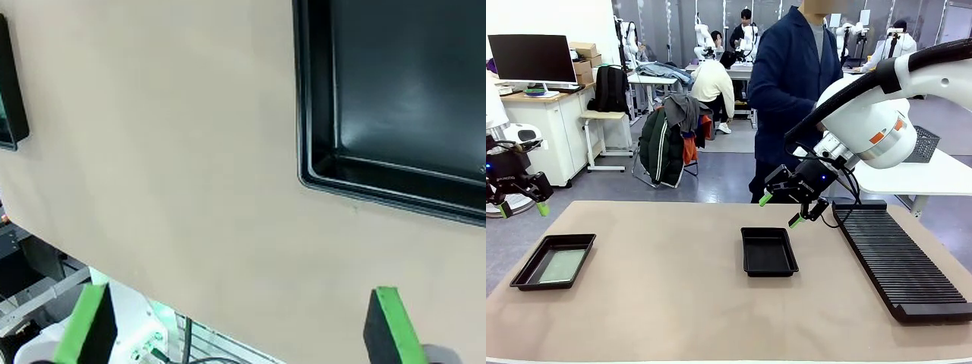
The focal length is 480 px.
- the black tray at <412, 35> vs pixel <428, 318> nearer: black tray at <412, 35>
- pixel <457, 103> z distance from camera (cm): 25.5
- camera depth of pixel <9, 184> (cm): 68.8
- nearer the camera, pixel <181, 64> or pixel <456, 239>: pixel <456, 239>
